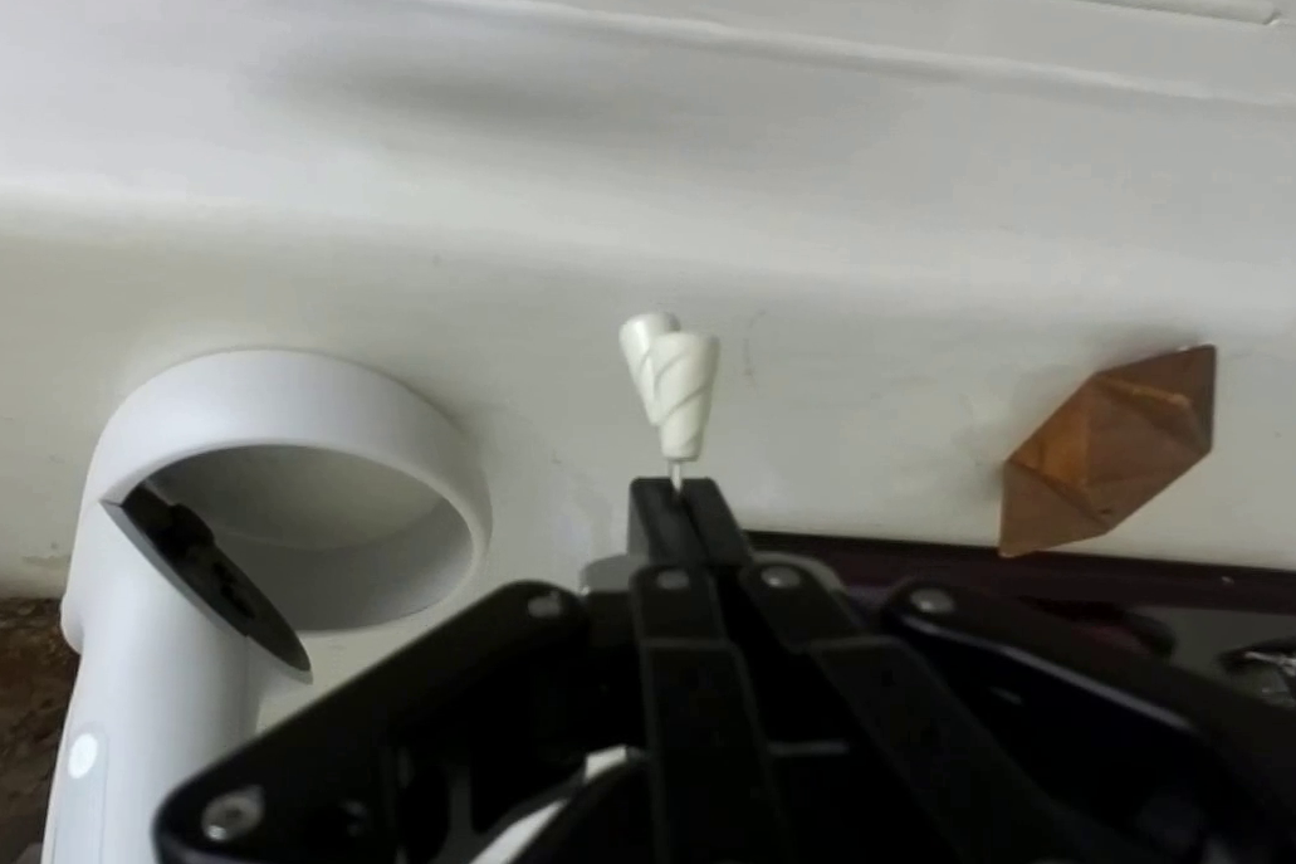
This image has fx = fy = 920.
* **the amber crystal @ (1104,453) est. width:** 3 cm
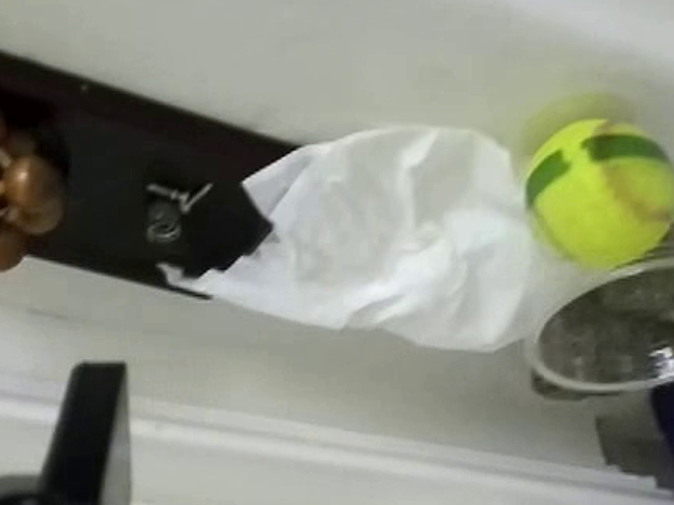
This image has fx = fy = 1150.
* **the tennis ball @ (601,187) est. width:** 6 cm
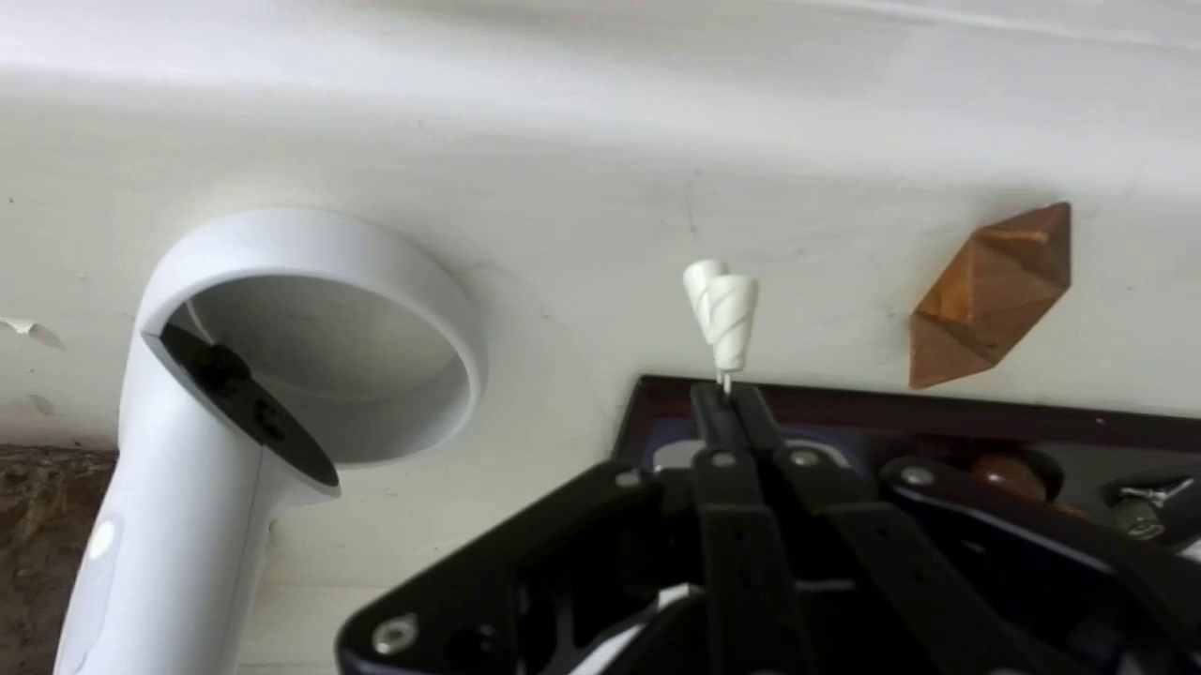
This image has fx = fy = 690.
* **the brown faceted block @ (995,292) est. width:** 3 cm
